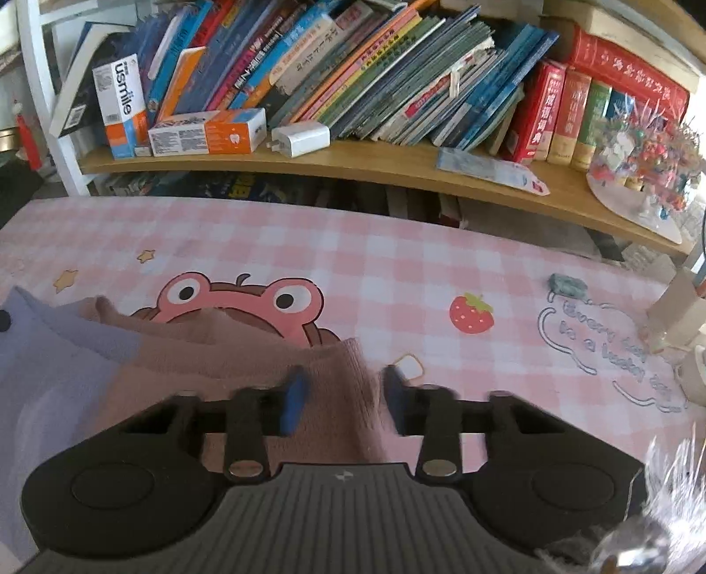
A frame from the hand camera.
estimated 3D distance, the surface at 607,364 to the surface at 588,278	10.3 cm
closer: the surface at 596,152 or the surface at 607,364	the surface at 607,364
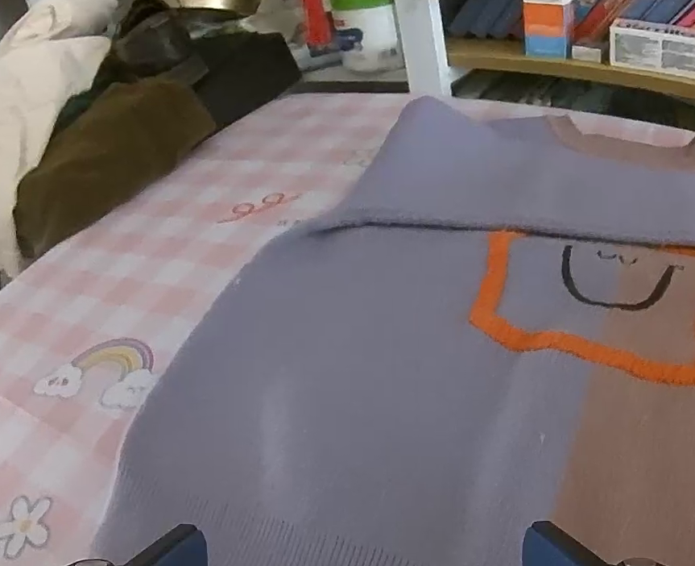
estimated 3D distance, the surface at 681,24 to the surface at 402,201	36.2 cm
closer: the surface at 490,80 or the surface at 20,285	the surface at 20,285
